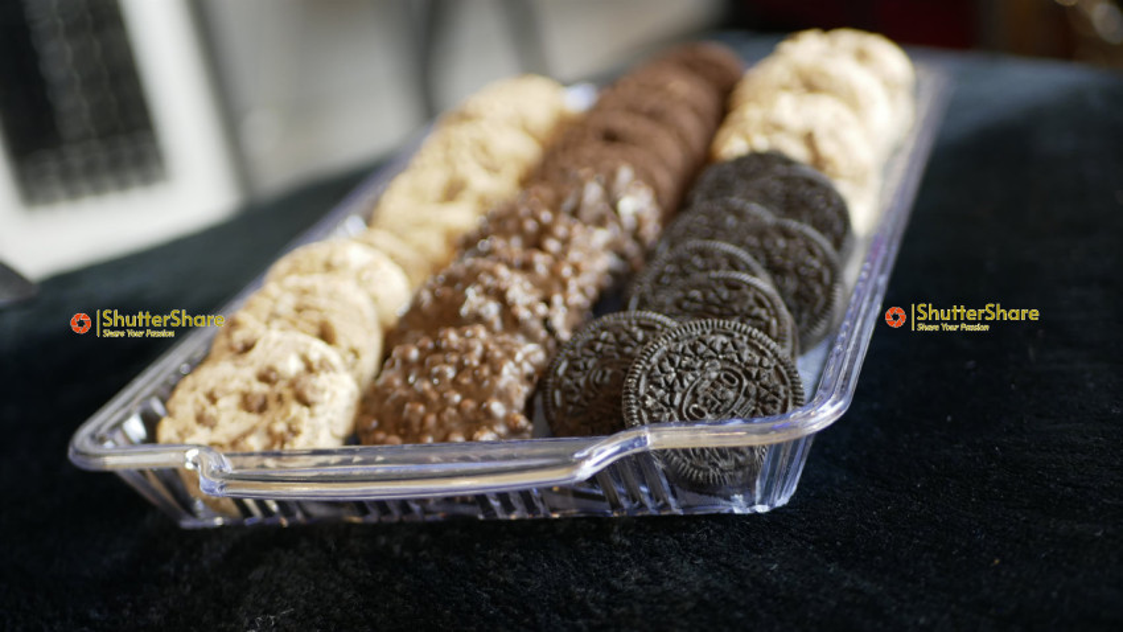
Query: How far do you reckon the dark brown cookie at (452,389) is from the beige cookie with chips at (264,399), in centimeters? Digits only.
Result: 5.1
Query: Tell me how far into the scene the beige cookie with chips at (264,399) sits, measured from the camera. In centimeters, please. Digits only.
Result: 37.6
